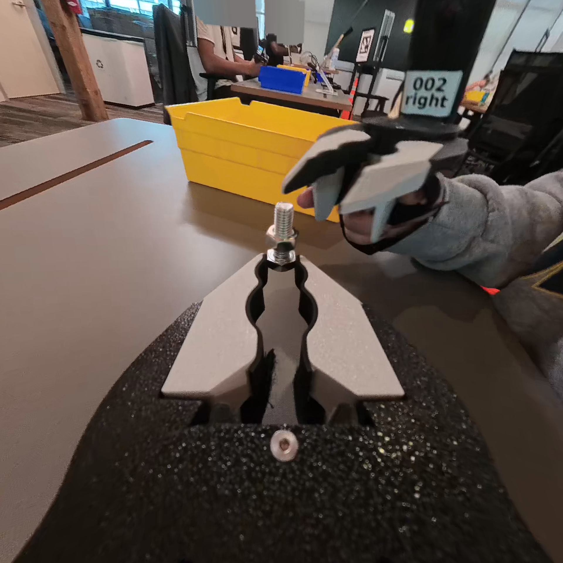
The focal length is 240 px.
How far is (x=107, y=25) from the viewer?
375.3 cm

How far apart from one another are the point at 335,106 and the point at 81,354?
1768mm

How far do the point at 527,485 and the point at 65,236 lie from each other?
1.453ft

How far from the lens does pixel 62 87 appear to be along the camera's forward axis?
140.94 inches

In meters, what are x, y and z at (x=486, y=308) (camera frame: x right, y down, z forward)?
(0.228, 0.030, 0.263)

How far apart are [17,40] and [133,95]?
1348mm

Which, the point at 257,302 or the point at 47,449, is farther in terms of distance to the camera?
the point at 47,449

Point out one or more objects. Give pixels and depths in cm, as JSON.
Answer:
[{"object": "grey table", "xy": [91, 243], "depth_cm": 25.8}, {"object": "silver bolt", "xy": [283, 214], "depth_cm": 11.5}, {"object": "yellow bin", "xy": [243, 146], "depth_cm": 32.2}, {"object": "grey sleeve", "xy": [487, 228], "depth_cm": 24.9}, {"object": "hex nut", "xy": [281, 240], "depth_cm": 12.5}]

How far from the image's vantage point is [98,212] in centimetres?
30.3

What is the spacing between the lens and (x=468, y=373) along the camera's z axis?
198mm

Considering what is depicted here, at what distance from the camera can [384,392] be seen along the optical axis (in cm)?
6.4

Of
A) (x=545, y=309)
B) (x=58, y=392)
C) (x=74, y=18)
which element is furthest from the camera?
(x=74, y=18)

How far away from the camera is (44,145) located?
0.44 metres

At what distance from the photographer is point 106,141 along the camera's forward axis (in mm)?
496

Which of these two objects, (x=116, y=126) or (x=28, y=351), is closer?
(x=28, y=351)

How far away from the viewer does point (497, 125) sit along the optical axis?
1.98m

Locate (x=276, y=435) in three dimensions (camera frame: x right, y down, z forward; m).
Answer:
(-0.001, 0.034, 0.052)

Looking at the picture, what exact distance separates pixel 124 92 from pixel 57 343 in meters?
4.70
